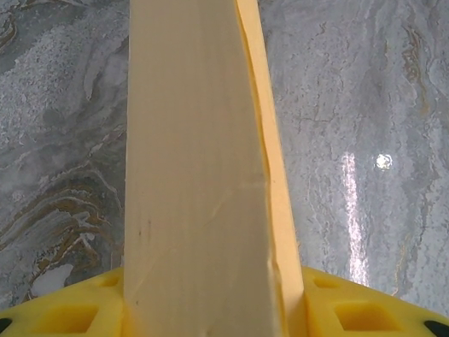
Up or down, in the image from the gripper's camera, to point the fingers at the spot located at x=198, y=161?
Shift up.
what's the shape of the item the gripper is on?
long, flat-sided and roughly rectangular
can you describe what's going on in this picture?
a long, pale cream or yellowish item with flat sides runs up the middle of the view, between two yellow gripper fingers. behind it is a shiny grey surface with a swirly marble pattern and some brown streaks. bright light is reflecting off the right side.
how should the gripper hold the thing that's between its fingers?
gently, so it doesn't get crushed
Work out how far the spot located at x=198, y=161 is from the camera's viewpoint. (Unit: centimetres)
Approximately 7.8 cm.
